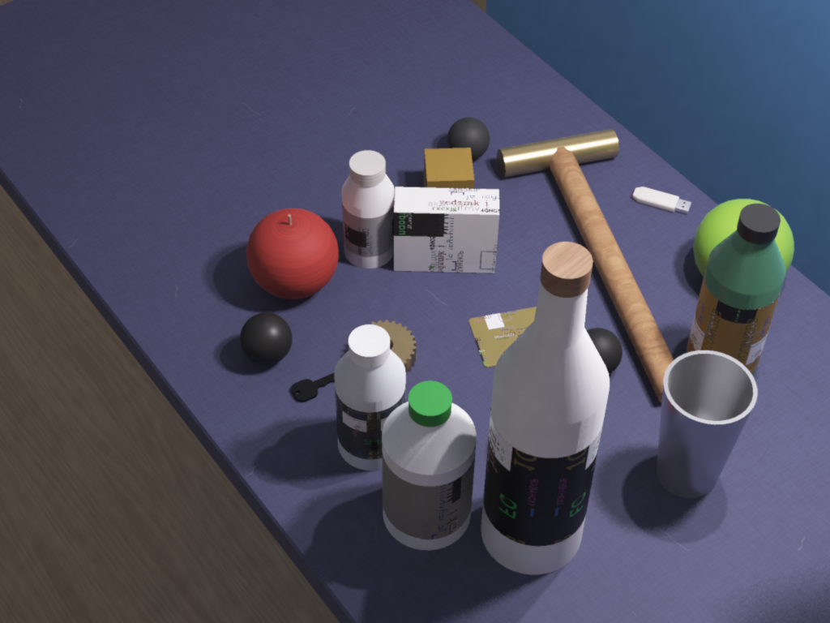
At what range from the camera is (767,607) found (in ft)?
3.422

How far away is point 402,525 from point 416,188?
0.306 m

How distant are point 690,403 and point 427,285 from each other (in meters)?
0.266

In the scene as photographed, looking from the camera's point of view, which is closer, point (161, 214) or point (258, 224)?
point (258, 224)

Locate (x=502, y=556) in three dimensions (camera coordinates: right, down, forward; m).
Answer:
(0.065, 0.179, 1.054)

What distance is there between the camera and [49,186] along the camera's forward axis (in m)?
1.318

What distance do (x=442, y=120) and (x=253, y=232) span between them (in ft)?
0.878

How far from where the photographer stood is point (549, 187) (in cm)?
132.3

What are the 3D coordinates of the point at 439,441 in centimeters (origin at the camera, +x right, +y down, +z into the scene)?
(1.7, 9.0, 99.1)

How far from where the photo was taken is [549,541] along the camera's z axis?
3.364 ft

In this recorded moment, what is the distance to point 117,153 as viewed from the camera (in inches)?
53.02

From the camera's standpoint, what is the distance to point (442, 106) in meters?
1.394

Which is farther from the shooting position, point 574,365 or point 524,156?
point 524,156

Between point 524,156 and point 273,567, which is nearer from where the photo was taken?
point 524,156

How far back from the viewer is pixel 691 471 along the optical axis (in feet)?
3.513

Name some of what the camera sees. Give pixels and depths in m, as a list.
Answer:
- key (310, 388): 1.166 m

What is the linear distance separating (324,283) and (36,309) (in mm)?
1282

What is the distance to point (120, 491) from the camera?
213.8cm
